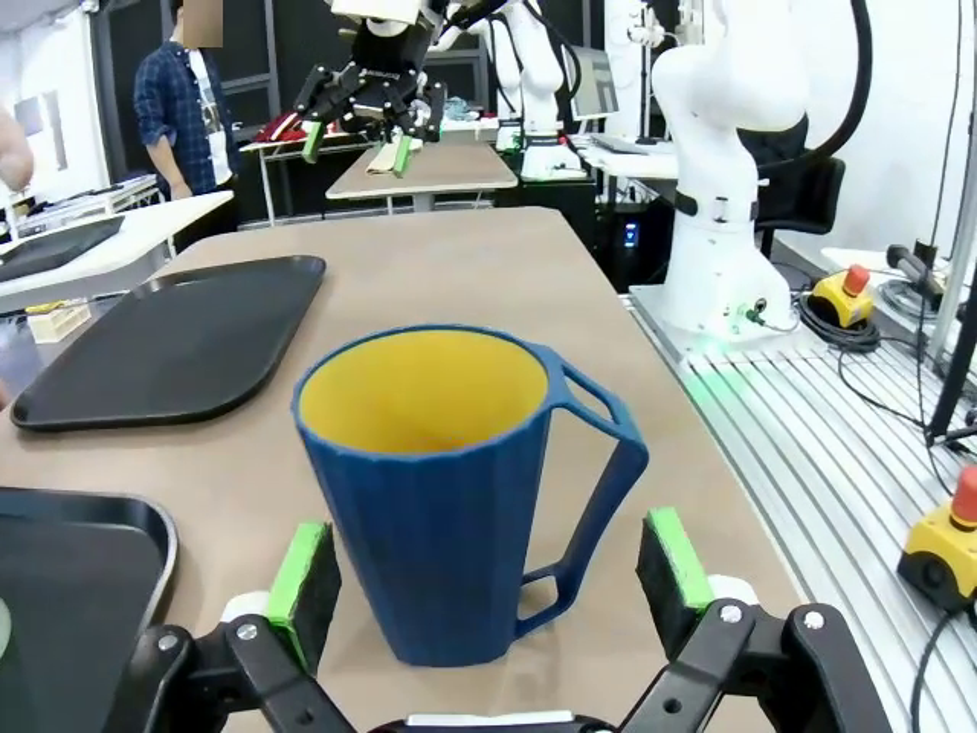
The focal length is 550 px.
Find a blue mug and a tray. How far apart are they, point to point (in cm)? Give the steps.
Blue mug: at (422, 420), depth ≈ 19.4 cm
Tray: at (191, 344), depth ≈ 46.2 cm
Difference across the image ≈ 25.5 cm
Depth difference = 46.2 - 19.4 = 26.8 cm
Distance = √(difference across the image² + depth difference²) = √(25.5² + 26.8²) = 37.0 cm
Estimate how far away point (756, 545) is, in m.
0.241
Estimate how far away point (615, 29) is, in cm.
276.1
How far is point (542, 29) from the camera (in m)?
1.534
